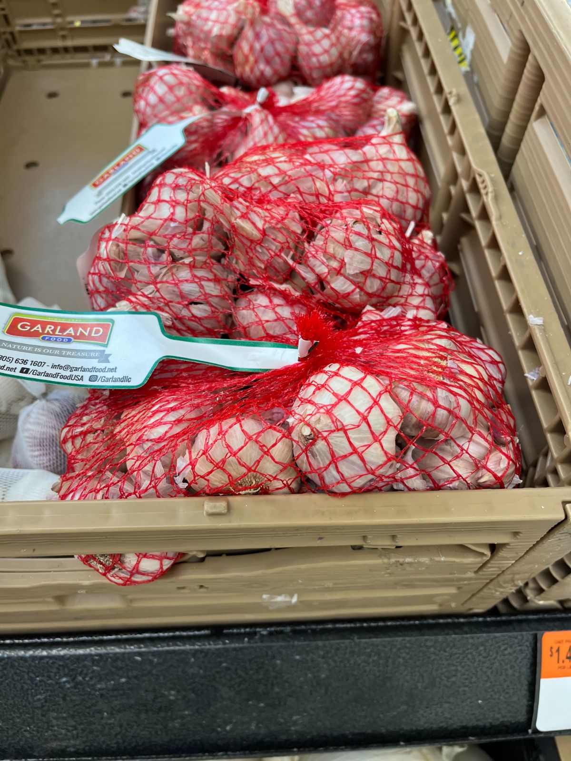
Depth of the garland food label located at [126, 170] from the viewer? 0.477 metres
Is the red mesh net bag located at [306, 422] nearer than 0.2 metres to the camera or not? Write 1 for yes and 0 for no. 0
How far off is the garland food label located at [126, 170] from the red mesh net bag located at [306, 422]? 0.225 metres
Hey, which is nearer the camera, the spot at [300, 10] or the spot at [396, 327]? The spot at [396, 327]
